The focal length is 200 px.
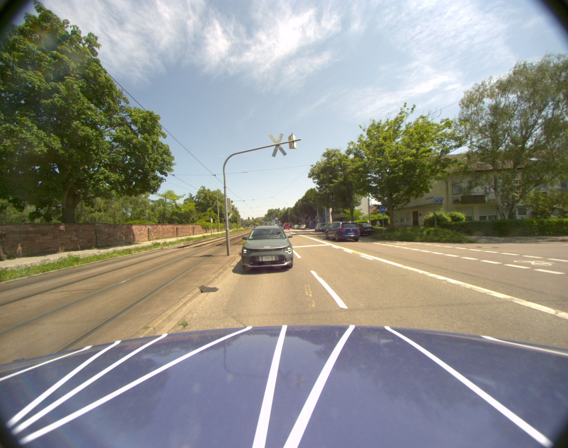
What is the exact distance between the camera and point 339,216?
4603 centimetres

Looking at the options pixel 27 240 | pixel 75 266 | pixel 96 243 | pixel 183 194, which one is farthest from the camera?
pixel 183 194

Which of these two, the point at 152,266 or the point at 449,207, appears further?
the point at 449,207

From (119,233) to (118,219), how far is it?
3926 centimetres

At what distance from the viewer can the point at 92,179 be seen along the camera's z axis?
14425 millimetres

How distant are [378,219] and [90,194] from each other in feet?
118

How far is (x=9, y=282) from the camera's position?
21.2 ft

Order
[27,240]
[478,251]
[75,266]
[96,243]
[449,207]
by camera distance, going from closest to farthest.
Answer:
1. [75,266]
2. [478,251]
3. [27,240]
4. [96,243]
5. [449,207]

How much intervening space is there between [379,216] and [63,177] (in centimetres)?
4329

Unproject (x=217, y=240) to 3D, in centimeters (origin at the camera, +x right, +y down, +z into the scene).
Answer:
(-895, 189, 2660)

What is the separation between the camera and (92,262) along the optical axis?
9567mm

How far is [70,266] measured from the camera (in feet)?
27.7

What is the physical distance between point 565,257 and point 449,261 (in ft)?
16.5

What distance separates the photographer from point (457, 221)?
20.0 metres

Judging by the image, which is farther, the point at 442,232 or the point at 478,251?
the point at 442,232

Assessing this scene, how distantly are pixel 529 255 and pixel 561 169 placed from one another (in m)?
13.2

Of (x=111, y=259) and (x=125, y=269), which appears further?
(x=111, y=259)

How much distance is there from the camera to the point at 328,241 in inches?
669

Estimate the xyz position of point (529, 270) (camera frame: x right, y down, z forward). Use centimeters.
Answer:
(764, 137, 624)

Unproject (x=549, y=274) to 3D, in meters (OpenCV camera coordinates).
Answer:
(7.52, 1.36, 5.67)

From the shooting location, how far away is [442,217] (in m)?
19.3

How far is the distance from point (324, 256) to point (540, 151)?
20.3m

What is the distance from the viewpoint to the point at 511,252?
953cm
